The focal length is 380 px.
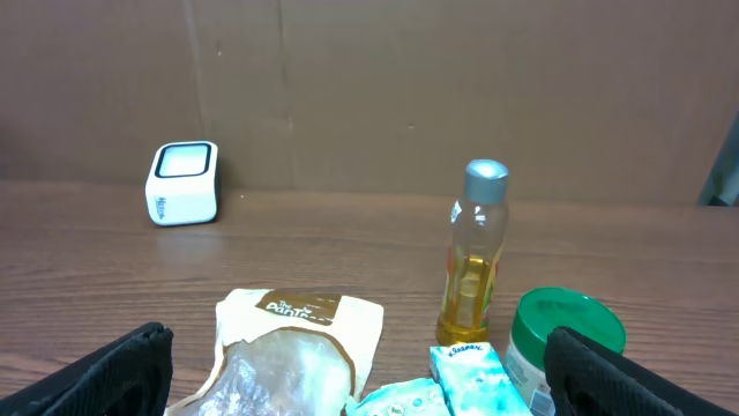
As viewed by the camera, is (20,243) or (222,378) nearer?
(222,378)

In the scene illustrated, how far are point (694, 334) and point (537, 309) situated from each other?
0.21 m

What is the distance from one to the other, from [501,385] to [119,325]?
1.120 feet

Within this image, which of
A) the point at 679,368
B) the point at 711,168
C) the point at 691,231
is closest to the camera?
the point at 679,368

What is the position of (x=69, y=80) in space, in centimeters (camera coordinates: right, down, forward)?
(-48.8, -20.8, 61.1)

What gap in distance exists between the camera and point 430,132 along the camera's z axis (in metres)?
0.58

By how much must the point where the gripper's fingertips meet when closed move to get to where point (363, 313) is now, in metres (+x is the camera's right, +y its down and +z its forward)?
(-0.003, 0.067, 0.261)

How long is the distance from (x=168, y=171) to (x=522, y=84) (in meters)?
0.52

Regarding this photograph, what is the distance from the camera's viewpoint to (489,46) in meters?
0.53

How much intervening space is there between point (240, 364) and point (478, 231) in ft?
0.64

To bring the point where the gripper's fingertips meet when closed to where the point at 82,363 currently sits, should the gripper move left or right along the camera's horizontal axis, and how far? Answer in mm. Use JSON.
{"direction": "left", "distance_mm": 51}

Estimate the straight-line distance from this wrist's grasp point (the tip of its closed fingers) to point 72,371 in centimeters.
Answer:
6.0

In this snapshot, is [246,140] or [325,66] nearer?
[325,66]

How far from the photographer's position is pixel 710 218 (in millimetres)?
557

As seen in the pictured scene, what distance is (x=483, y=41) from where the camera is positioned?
0.52 m

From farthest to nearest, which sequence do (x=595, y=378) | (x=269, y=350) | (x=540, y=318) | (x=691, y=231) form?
(x=691, y=231), (x=269, y=350), (x=540, y=318), (x=595, y=378)

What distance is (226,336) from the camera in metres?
0.29

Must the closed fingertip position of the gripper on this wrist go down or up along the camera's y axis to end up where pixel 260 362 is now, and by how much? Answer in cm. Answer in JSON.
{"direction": "down", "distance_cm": 7.5}

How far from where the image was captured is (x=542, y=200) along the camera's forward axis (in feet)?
2.02

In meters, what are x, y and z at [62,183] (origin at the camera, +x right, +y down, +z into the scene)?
(-0.550, -0.042, 0.672)

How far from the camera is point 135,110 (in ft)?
2.03

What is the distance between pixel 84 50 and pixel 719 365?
878 mm

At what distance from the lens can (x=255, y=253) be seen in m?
0.47

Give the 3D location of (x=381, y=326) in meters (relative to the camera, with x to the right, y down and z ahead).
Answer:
(0.014, 0.112, 0.351)

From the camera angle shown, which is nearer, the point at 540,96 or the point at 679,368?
the point at 679,368

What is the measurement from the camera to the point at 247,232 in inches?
20.23

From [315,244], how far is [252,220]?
12.1 centimetres
